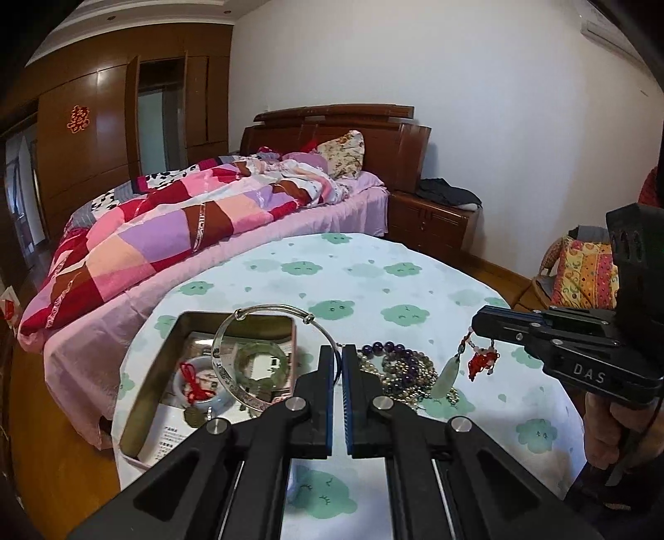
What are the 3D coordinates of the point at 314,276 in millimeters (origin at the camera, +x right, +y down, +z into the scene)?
(-35, -17, 436)

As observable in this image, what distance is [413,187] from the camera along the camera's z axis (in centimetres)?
152.9

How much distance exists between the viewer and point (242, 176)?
51.43 inches

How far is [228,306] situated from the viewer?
1.193ft

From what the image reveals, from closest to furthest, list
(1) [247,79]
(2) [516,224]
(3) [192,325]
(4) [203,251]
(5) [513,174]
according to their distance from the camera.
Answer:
(3) [192,325]
(4) [203,251]
(5) [513,174]
(2) [516,224]
(1) [247,79]

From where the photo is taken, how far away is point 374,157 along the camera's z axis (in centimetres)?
159.9

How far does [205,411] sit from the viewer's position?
207 mm

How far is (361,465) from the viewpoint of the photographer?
0.617 ft

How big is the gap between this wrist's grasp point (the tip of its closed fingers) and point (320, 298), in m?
0.262

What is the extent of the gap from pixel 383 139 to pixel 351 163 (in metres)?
0.304

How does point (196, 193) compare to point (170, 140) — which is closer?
point (196, 193)

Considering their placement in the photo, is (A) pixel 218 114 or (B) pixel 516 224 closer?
(B) pixel 516 224

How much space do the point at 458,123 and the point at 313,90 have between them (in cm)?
137.2

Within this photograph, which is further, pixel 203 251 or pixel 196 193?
pixel 196 193

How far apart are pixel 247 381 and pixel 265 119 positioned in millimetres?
2776

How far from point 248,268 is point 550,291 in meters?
1.069

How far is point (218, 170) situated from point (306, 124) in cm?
113.6

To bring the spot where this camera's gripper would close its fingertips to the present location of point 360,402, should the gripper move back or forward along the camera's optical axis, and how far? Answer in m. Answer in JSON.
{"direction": "back", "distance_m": 0.049}

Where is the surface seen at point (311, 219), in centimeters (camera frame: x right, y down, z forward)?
(-10.4, -30.3, 114.2)

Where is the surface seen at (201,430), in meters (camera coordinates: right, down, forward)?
(-0.040, 0.044, 0.061)

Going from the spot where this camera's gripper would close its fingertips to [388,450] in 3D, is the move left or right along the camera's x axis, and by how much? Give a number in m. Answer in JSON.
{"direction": "right", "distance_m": 0.017}

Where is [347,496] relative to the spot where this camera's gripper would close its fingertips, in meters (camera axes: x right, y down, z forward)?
(0.011, 0.141, 0.030)

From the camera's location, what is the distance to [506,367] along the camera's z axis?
26.6cm

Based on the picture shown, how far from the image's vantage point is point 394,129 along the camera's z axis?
1.467 m

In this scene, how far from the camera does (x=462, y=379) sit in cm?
26.4

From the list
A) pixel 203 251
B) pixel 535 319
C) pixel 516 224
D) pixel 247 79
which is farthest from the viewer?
pixel 247 79

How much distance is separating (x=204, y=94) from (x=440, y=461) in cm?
374.5
